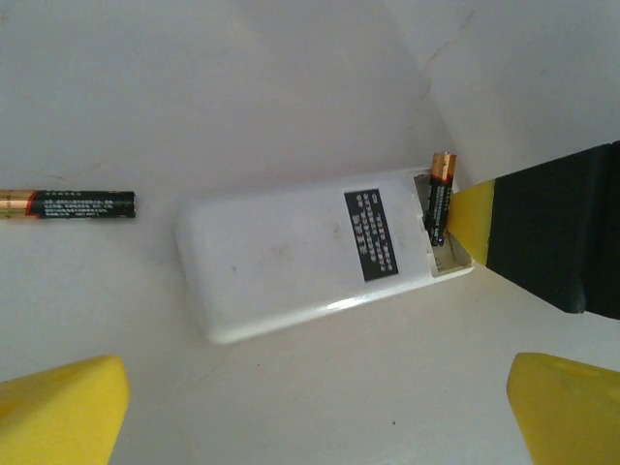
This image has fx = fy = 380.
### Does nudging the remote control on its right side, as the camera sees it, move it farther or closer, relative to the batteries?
closer

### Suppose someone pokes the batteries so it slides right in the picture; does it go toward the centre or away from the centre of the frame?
toward the centre

